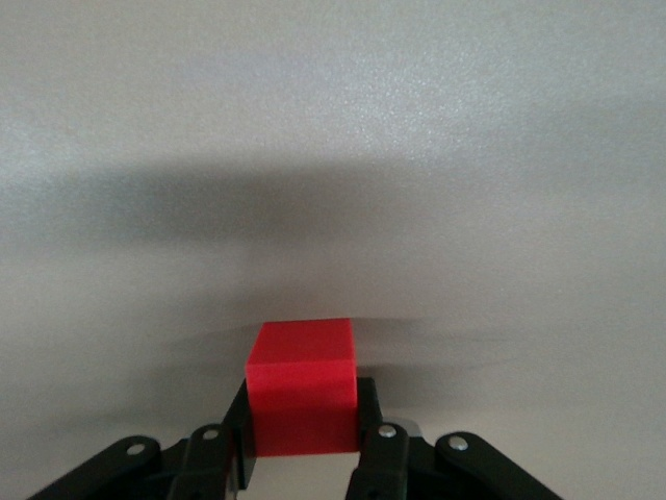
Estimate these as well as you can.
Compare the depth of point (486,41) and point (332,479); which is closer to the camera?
Point (486,41)
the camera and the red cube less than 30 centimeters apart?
Yes
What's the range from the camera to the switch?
Switch not found
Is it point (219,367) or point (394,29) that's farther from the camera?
Point (219,367)
